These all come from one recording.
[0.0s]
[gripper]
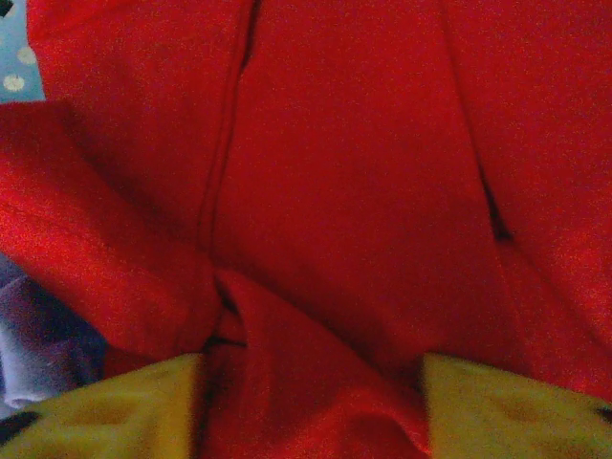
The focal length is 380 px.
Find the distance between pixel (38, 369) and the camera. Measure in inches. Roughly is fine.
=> 3
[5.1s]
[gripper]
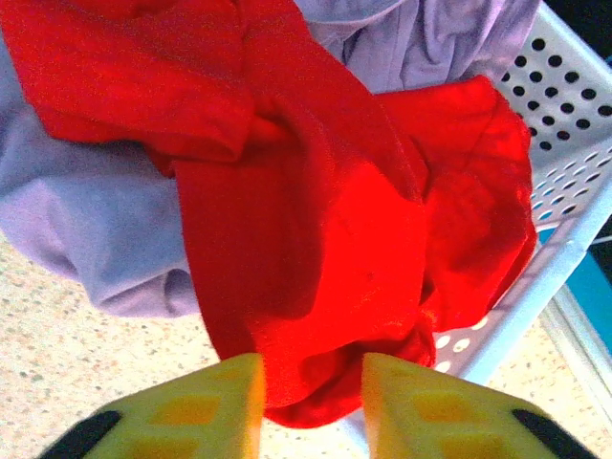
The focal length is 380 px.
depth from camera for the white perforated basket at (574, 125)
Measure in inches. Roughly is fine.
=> 10
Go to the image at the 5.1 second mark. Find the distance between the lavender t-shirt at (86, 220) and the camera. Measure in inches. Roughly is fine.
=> 4
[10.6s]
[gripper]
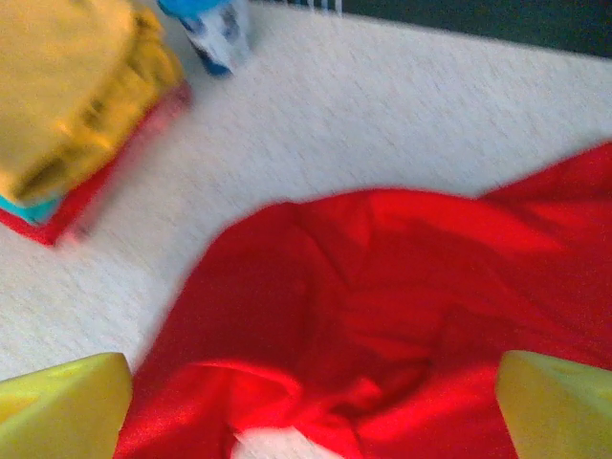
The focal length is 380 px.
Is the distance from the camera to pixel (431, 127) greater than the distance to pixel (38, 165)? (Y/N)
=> Y.
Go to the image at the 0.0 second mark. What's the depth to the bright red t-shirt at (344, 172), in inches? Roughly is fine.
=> 4
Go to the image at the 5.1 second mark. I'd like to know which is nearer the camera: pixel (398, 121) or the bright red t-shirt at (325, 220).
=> bright red t-shirt at (325, 220)
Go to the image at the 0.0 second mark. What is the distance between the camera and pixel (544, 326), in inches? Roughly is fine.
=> 3
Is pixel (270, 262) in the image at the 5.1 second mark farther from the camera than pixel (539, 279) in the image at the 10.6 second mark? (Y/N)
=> N.
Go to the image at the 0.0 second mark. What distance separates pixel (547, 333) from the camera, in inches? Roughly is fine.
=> 3
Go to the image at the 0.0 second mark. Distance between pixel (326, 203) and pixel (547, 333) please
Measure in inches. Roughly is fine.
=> 2
